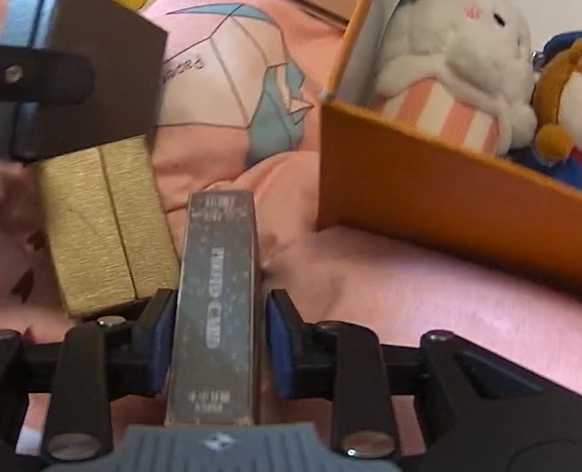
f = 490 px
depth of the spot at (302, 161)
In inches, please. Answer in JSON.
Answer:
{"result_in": 9.9}
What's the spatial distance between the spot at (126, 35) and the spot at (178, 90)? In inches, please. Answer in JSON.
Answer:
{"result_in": 1.7}
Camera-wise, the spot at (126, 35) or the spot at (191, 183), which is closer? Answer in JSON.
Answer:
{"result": "spot at (126, 35)"}
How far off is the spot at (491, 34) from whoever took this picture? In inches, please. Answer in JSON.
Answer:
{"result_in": 7.2}
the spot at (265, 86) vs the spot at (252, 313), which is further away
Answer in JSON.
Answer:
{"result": "spot at (265, 86)"}
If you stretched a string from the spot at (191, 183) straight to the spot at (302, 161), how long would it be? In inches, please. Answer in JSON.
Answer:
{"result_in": 2.3}
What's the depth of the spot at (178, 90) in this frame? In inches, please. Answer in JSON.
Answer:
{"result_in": 8.8}
